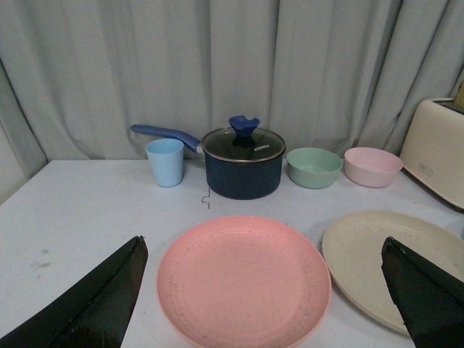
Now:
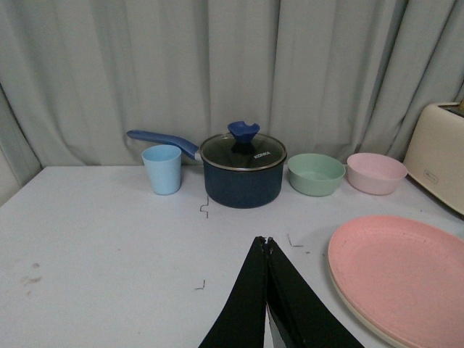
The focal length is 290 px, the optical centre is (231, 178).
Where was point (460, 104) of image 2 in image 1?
[454, 99]
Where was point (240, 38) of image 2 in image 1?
[241, 35]
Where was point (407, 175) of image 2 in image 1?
[403, 168]
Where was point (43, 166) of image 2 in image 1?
[49, 159]
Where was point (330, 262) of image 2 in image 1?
[326, 249]
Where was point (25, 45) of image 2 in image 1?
[33, 41]
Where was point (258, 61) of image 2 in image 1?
[258, 58]
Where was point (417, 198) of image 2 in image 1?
[412, 190]
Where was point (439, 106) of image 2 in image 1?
[434, 102]
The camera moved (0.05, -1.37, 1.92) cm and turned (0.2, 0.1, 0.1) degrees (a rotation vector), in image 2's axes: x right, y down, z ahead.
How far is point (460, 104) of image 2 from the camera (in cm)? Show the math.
Match in image 1: (454, 99)
Lens distortion: small
Without the rotation = (454, 99) rotated by (-0.2, -0.1, -0.1) degrees = (453, 100)
Parallax in x = 453 - 460 = -7 px, too small to triangulate
Estimated depth ~ 58.9 cm
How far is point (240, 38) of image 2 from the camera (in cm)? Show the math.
Match in image 1: (241, 35)
Lens distortion: small
Without the rotation = (241, 35) rotated by (-0.2, -0.1, -0.1) degrees = (240, 36)
Parallax in y = 36 - 38 = -2 px, too small to triangulate
Estimated depth ~ 52.9 cm
